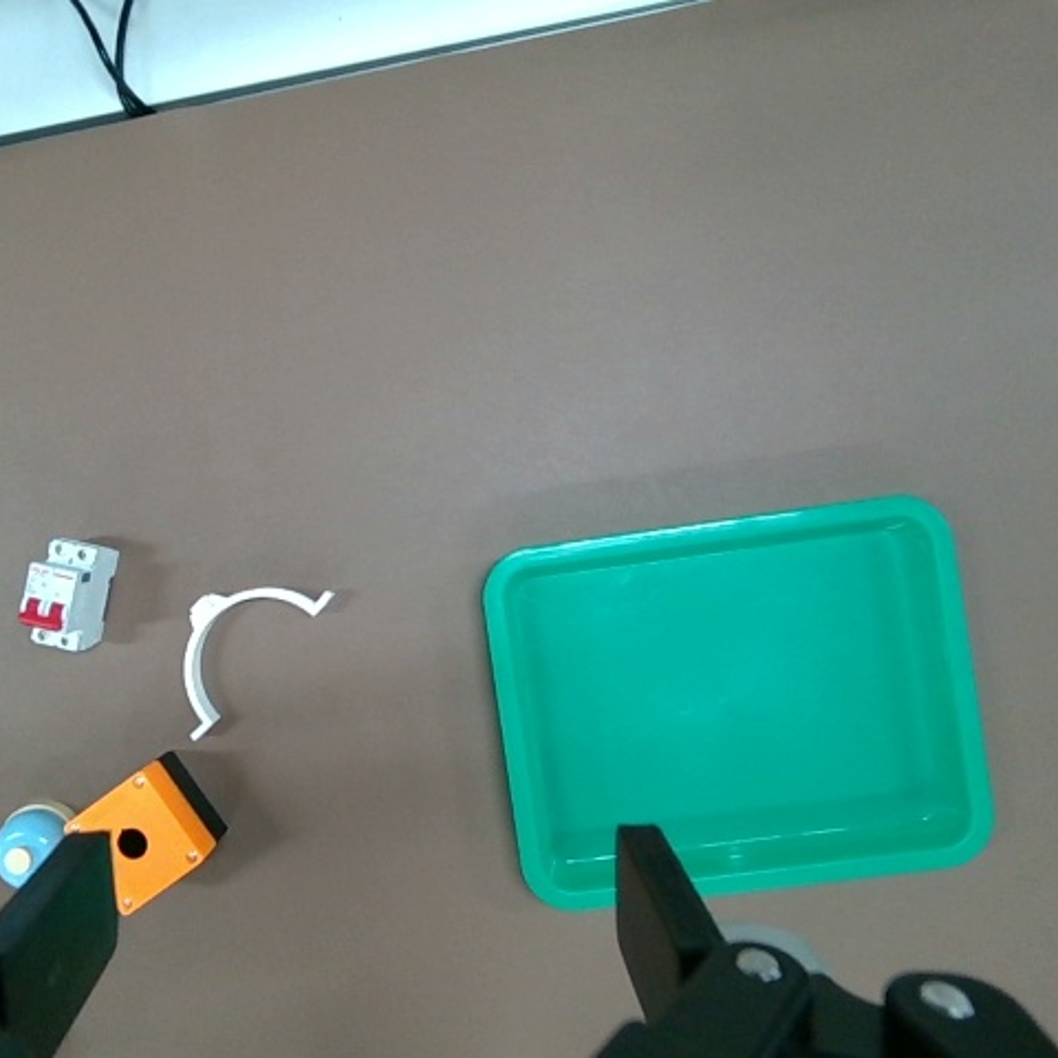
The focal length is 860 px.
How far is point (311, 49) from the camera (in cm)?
64.4
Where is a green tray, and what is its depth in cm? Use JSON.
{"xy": [748, 684], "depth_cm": 62.2}
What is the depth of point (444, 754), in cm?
64.3
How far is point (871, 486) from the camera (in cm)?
61.6
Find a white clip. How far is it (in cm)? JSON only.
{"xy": [208, 607], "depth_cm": 64.6}
